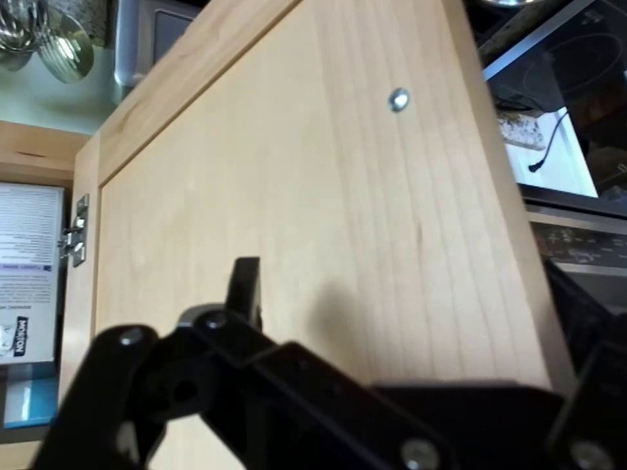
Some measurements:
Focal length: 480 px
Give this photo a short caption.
Open wooden cabinet door in a kitchen
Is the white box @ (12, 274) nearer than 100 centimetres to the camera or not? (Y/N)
Y
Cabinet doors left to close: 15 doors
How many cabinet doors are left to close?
15 doors
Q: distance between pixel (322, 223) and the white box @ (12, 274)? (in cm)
35.8
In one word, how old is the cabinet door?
Unknown; the photo can't show that.
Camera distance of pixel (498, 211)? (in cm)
13.8
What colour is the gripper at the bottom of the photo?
The gripper is black.
